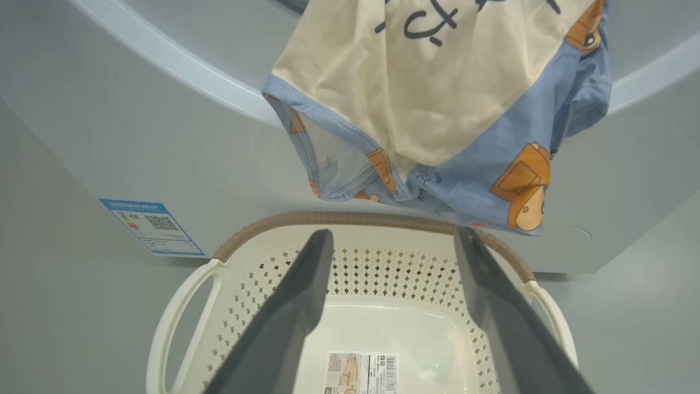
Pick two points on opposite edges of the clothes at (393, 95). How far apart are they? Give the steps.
Physical size ≈ 20.0 cm
Opposite edges: (263, 95), (610, 97)
Size in pixels = sqrt((610 - 263)^2 + (97 - 95)^2) = 347 px
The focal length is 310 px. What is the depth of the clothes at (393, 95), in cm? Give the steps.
Distance = focal length * physical size / size in pixels = 310 * 20.0 / 347 = 17.9 cm
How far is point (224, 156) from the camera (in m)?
0.25
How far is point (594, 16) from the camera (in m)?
0.16
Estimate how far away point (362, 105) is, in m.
0.19
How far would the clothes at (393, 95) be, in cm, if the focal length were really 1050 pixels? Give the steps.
Distance = focal length * physical size / size in pixels = 1050 * 20.0 / 347 = 60.5 cm
